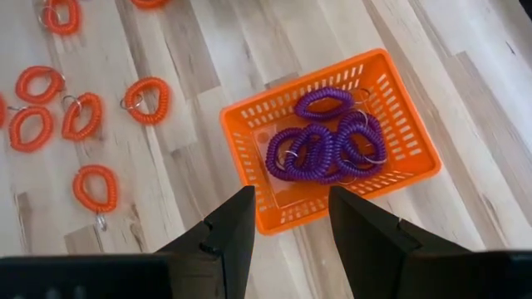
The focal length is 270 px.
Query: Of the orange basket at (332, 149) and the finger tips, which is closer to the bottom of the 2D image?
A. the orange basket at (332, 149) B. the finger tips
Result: B.
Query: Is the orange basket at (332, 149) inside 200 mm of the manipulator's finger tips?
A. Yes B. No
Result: A.
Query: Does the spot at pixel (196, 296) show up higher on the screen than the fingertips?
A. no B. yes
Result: A.
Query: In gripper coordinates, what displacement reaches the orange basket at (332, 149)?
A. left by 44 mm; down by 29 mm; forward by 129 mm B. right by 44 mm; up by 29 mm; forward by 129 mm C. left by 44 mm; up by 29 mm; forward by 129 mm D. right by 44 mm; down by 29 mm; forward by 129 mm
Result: D.
